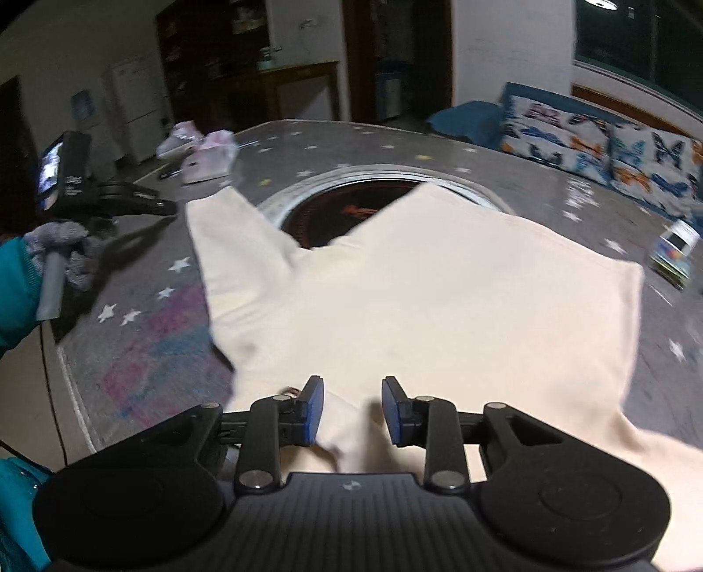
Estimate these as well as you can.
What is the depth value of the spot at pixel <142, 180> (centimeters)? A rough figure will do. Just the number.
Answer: 56
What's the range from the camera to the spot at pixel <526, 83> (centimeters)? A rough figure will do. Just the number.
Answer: 141
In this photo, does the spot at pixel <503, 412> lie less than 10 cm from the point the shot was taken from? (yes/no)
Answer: Yes.
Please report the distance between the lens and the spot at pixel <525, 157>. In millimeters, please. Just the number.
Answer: 1311
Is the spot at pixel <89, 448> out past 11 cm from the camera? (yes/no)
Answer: Yes.
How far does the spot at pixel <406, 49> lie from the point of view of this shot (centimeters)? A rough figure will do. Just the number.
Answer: 293
